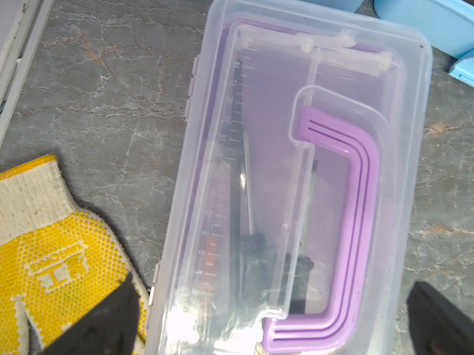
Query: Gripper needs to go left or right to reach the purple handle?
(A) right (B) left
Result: A
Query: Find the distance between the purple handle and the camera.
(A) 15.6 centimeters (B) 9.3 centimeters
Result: A
